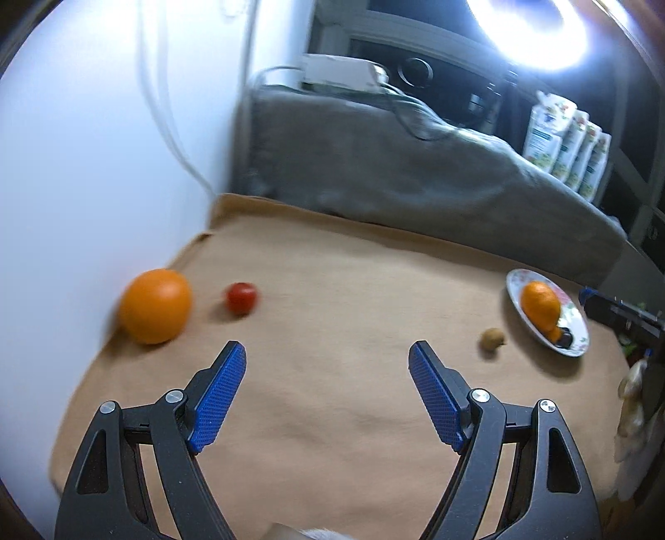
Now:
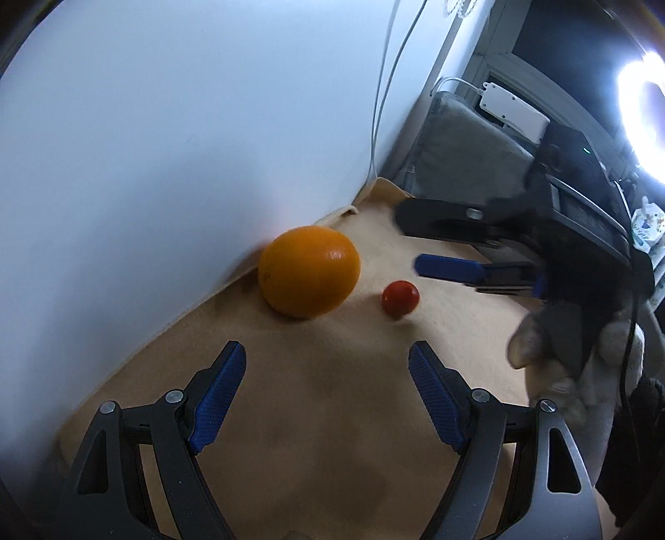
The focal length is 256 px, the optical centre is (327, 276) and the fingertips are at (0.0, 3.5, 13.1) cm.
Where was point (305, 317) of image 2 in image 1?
[167, 340]
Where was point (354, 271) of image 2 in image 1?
[186, 294]
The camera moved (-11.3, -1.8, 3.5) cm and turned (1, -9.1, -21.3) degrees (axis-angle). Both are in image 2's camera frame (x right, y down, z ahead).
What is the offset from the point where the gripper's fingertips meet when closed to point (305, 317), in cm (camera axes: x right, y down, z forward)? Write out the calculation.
Match in image 1: (167, 340)
Lens distortion: too large to triangulate
Estimated depth ≈ 17.6 cm
Right of the camera = (x - centre x) × depth / focal length = (305 - 327) × 17.6 / 256 = -1.5 cm
Down from the camera = (y - centre y) × depth / focal length = (317 - 276) × 17.6 / 256 = 2.8 cm
Offset = (right, down, depth) - fingertips = (-1.5, 2.8, 17.6) - (0.0, 3.5, 13.1) = (-1.5, -0.7, 4.5) cm
If I closed now, would that point be between the fingertips? no
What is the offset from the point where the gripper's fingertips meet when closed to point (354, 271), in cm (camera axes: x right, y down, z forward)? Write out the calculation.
Match in image 1: (186, 294)
Lens distortion: too large to triangulate
Estimated depth ≈ 17.6 cm
Right of the camera = (x - centre x) × depth / focal length = (354 - 327) × 17.6 / 256 = 1.9 cm
Down from the camera = (y - centre y) × depth / focal length = (271 - 276) × 17.6 / 256 = -0.3 cm
Offset = (right, down, depth) - fingertips = (1.9, -0.3, 17.6) - (0.0, 3.5, 13.1) = (1.9, -3.8, 4.5) cm
If I closed now, would that point be between the fingertips? no
